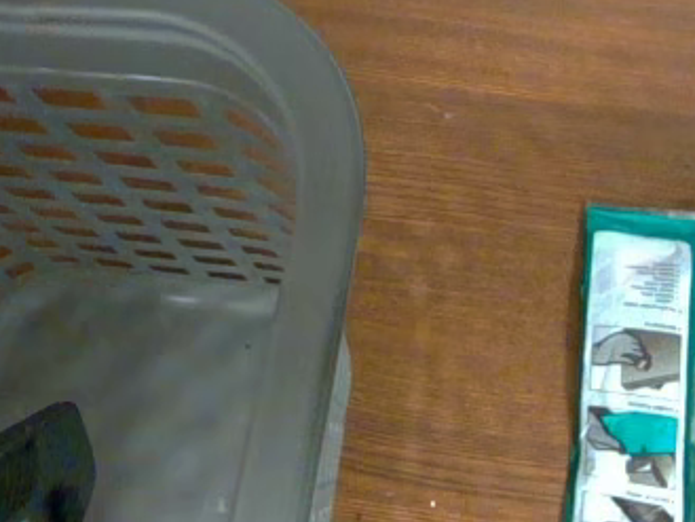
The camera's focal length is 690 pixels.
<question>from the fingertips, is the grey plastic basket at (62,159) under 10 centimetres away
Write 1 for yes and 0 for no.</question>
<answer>0</answer>
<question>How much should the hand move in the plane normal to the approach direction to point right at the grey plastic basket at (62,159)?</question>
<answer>left by 15.9 centimetres, then down by 4.2 centimetres</answer>
